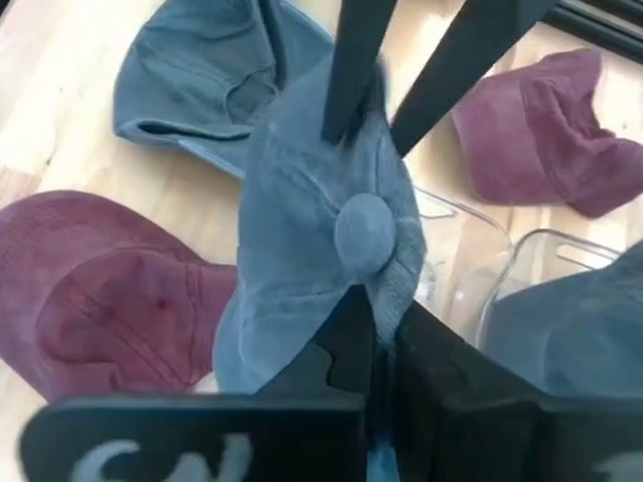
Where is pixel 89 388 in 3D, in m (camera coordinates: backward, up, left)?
(-0.304, -0.103, 0.161)

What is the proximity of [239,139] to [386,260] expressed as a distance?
31.7 cm

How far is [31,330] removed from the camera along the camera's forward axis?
0.309 metres

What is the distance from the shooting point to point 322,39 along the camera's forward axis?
395mm

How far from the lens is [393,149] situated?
0.324 ft

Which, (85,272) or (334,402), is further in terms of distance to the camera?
(85,272)

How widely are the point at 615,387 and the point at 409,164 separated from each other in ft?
0.871

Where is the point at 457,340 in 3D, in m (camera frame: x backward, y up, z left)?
(-0.076, -0.018, -0.024)

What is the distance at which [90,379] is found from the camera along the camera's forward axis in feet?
1.005

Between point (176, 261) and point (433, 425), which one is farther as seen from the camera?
point (176, 261)

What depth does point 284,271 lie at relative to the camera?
123mm

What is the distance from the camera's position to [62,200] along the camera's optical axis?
35.1 centimetres

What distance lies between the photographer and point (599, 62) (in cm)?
45.5

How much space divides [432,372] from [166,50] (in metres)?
0.422

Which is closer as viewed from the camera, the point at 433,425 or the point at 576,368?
the point at 433,425

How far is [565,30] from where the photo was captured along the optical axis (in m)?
0.520

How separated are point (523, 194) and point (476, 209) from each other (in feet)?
0.162
